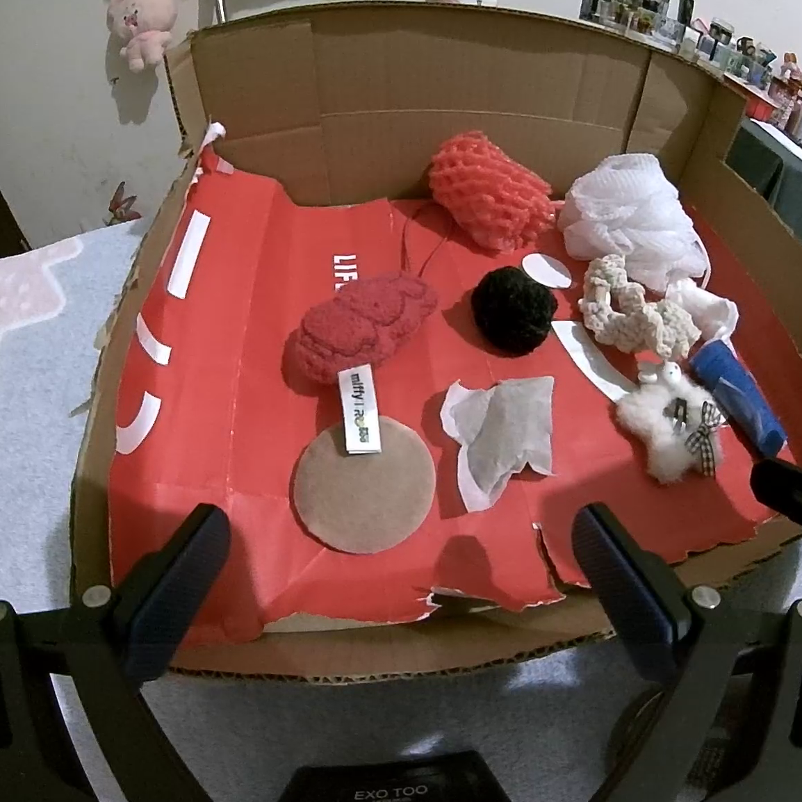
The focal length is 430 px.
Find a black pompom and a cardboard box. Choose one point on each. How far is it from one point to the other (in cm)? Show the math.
Black pompom: at (513, 311), depth ≈ 18.0 cm
Cardboard box: at (440, 91), depth ≈ 20.8 cm
Difference in the image plane ≈ 14.5 cm
Depth difference = 20.8 − 18.0 = 2.8 cm
Distance = √(difference in the image plane² + depth difference²) = √(14.5² + 2.8²) = 14.8 cm
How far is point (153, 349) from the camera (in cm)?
15.0
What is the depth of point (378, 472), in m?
0.15
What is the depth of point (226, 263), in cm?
19.4
